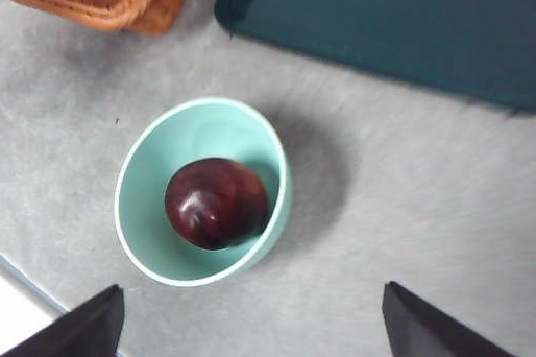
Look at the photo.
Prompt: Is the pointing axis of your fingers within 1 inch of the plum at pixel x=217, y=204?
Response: no

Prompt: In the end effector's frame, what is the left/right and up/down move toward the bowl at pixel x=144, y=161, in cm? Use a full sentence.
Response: The sideways and vertical offset from the gripper's axis to the bowl at pixel x=144, y=161 is 7.4 centimeters to the left and 2.8 centimeters down.

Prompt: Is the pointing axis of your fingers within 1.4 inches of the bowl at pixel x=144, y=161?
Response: no

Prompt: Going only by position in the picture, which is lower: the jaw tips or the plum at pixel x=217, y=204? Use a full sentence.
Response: The jaw tips are lower in the picture.

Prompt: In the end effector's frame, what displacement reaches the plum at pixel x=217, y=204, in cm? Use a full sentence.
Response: The fingertips will meet the plum at pixel x=217, y=204 after a gripper-frame move of 2.2 centimeters to the left, 3.9 centimeters down and 15.1 centimeters forward.

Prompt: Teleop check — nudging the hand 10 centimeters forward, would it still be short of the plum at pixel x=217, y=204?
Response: yes

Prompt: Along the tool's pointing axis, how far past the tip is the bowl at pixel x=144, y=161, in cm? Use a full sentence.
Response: The along-axis distance from the fingertips to the bowl at pixel x=144, y=161 works out to 19.9 centimeters.

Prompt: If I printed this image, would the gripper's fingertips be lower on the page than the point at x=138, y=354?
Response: No.

